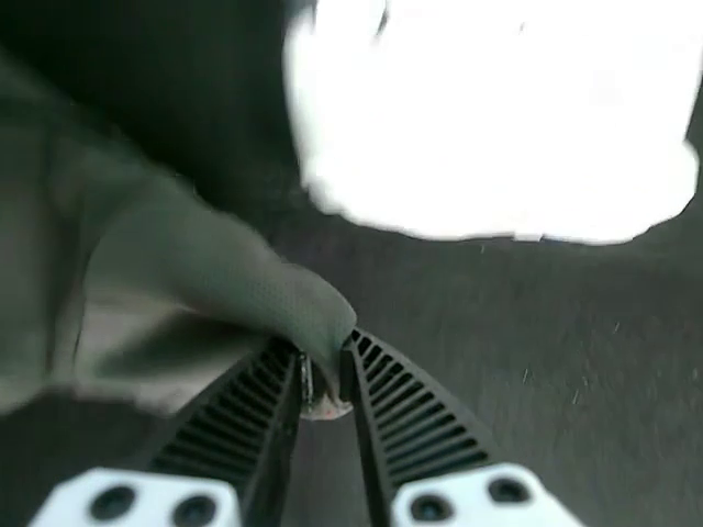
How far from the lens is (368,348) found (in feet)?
0.399

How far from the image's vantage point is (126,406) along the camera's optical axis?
0.207 metres

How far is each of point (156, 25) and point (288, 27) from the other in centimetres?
6.4

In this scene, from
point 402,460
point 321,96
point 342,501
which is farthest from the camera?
point 342,501

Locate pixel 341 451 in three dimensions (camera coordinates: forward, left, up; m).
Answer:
(0.227, 0.002, -0.089)

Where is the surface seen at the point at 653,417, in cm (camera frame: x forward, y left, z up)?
(26.4, -16.2, -8.5)

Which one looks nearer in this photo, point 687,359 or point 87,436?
point 87,436

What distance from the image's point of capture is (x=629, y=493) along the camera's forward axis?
26.1cm

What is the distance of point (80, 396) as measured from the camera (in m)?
0.204

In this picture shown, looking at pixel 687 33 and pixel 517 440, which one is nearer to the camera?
pixel 687 33

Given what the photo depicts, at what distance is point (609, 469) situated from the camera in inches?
10.17

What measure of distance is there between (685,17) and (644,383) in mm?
176

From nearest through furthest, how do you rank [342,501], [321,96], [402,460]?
[402,460]
[321,96]
[342,501]

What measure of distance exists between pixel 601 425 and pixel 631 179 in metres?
0.131

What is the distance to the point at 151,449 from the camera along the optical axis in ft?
0.281

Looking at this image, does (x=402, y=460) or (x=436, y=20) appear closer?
(x=402, y=460)

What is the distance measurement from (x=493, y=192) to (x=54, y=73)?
17.9 centimetres

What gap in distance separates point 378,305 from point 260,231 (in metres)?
0.063

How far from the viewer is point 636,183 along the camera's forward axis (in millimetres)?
201

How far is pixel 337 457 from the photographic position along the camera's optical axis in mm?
227

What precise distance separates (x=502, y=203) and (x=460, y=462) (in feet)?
0.428

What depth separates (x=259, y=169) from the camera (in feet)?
0.709

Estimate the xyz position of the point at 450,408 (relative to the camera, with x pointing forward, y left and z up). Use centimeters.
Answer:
(9.6, -2.0, -2.9)
